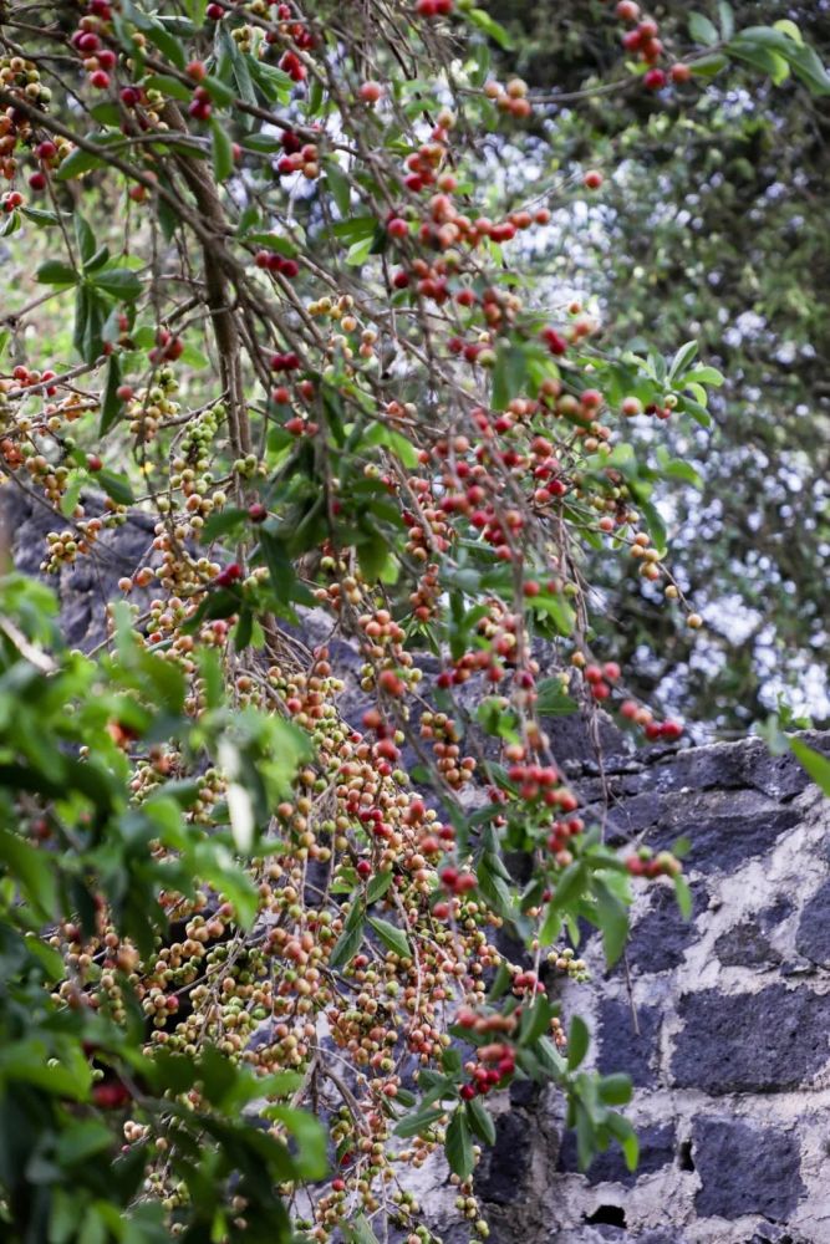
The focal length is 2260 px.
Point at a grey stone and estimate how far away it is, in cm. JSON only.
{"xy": [723, 827], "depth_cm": 313.5}
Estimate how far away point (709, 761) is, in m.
3.19
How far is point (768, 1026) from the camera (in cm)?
297.6
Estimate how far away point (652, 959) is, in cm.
312.7
